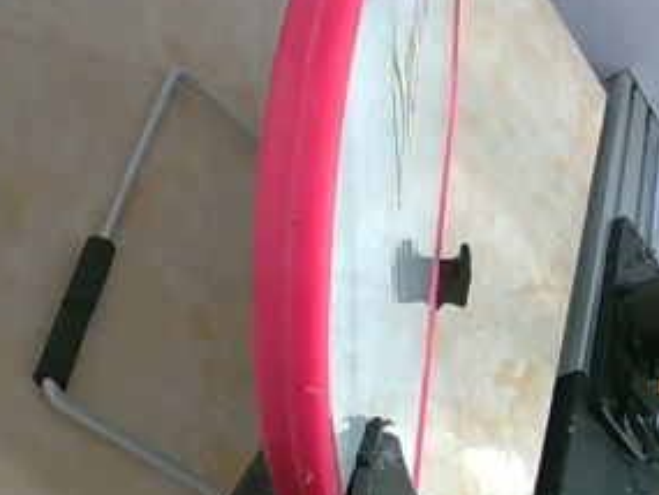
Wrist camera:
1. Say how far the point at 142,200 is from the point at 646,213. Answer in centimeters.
51.5 cm
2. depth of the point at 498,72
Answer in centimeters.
Around 59.8 cm.
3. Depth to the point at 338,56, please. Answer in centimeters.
Roughly 8.0 cm from the viewpoint.
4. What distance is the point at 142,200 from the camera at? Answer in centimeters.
It's roughly 31.1 cm from the lens.
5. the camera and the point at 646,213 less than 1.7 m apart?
yes
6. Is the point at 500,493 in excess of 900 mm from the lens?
no
